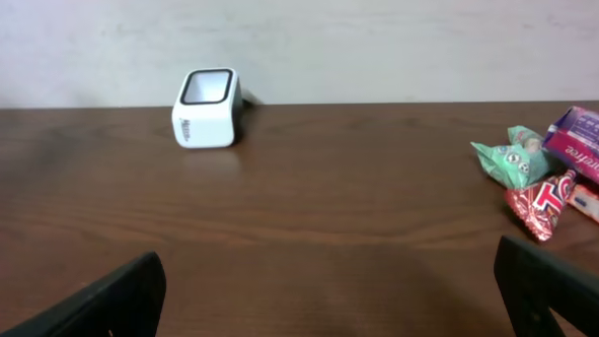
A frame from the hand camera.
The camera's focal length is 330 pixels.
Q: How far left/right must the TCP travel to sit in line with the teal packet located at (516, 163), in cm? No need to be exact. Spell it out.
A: Right: twenty-two centimetres
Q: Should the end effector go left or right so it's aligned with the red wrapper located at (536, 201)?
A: Right
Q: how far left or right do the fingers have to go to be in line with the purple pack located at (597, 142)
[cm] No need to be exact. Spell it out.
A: Right: twenty-six centimetres
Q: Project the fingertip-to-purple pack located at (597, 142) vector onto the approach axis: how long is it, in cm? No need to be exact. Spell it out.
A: Twenty-two centimetres
